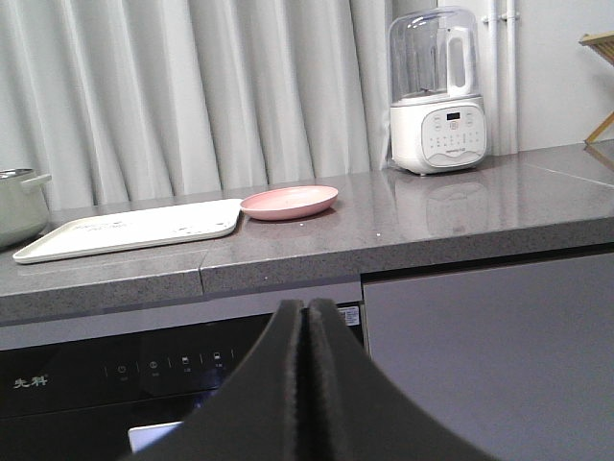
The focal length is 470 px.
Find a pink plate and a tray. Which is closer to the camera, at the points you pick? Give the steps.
Pink plate: pixel (270, 210), depth ≈ 83.5 cm
Tray: pixel (146, 223), depth ≈ 97.1 cm
Depths: 83.5 < 97.1
Closer to the camera: pink plate
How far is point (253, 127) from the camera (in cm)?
122.3
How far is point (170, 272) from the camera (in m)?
0.674
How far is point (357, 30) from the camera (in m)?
1.183
